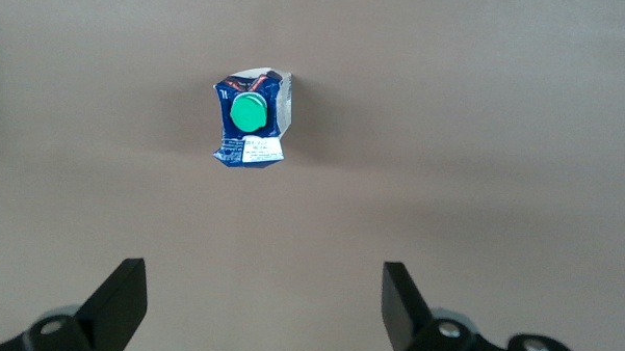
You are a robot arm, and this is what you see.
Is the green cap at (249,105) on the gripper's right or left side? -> Left
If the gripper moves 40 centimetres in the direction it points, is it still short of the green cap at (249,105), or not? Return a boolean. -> False
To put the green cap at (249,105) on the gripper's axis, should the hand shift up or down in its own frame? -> Up
